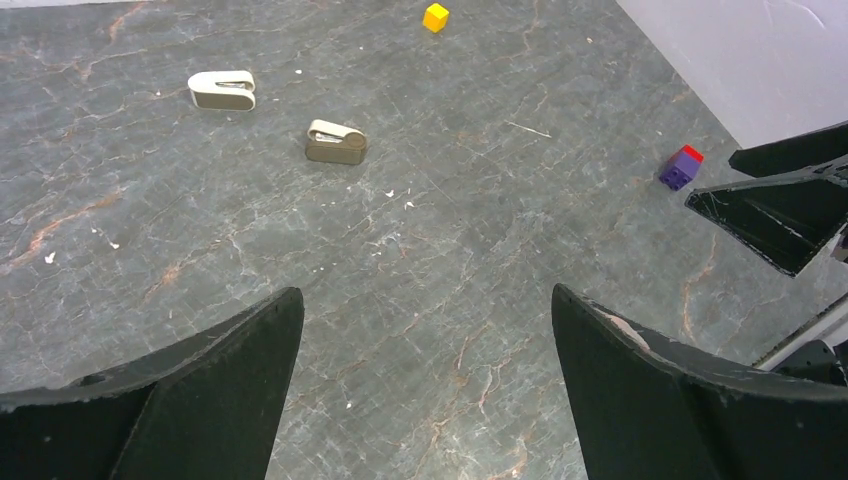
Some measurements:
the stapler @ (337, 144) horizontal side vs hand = left
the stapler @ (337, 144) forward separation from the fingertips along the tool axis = 12 inches
